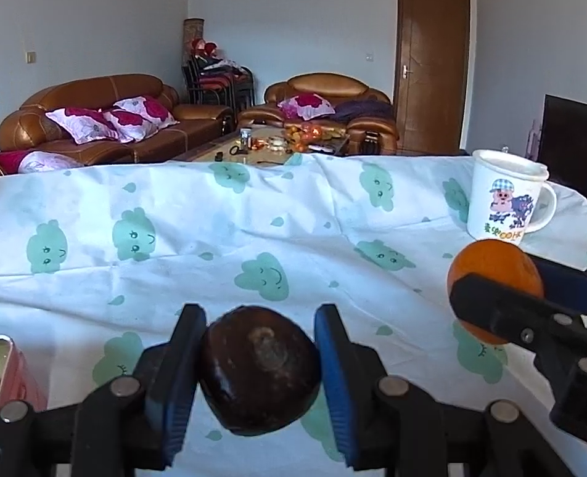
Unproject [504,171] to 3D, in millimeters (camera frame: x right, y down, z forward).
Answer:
(230, -69, 358)

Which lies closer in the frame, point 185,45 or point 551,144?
point 551,144

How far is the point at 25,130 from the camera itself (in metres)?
1.898

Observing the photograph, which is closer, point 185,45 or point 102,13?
point 102,13

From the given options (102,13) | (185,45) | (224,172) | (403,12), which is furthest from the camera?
(185,45)

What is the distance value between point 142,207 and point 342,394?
32.9 centimetres

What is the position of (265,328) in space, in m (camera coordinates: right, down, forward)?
(-0.008, 0.026, 0.107)

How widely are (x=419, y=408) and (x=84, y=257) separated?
1.095 feet

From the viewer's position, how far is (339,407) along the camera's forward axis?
8.3 centimetres

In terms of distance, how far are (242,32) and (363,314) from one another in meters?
4.576

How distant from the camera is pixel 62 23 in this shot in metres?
2.249

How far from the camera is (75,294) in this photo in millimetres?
272

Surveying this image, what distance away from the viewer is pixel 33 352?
0.204m

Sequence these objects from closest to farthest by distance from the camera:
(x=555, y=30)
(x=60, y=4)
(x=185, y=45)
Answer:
(x=555, y=30) < (x=60, y=4) < (x=185, y=45)

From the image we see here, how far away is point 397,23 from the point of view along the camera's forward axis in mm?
3687

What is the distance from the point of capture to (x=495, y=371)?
0.715 feet

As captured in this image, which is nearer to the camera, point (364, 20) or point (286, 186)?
point (286, 186)

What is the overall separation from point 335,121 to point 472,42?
2.090m

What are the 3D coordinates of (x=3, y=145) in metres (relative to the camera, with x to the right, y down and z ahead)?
(-1.913, -0.605, 1.901)

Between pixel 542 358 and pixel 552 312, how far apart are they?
15 mm

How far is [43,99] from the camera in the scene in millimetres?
2107

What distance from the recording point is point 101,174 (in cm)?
36.4

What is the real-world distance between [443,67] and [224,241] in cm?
432.4
